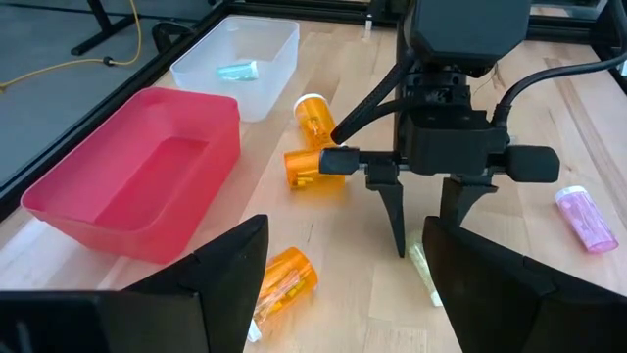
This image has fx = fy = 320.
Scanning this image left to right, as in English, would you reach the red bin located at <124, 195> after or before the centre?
Before
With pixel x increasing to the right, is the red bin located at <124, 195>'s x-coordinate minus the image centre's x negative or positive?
Negative
